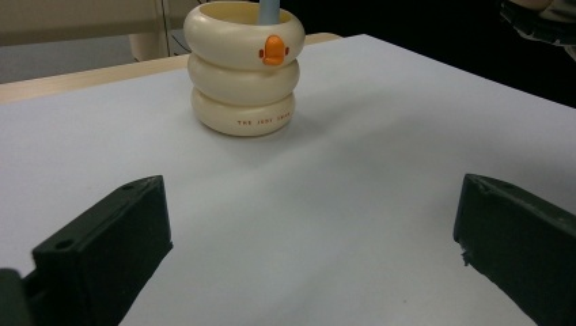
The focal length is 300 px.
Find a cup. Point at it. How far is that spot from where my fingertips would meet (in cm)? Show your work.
Where the fingertips would meet: pixel (313, 182), depth ≈ 11.4 cm
Cup: pixel (242, 63), depth ≈ 23.2 cm
Forward = object depth − fingertip depth = 23.2 − 11.4 = 11.8 cm
Right of the fingertips ≈ -4.5 cm
Down from the fingertips ≈ -8.6 cm
Distance = √(forward² + right² + down²) = √(11.8² + (-4.5)² + (-8.6)²) = 15.3 cm
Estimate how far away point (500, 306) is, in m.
0.178
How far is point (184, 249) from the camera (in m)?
0.184
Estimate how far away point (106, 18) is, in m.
1.434
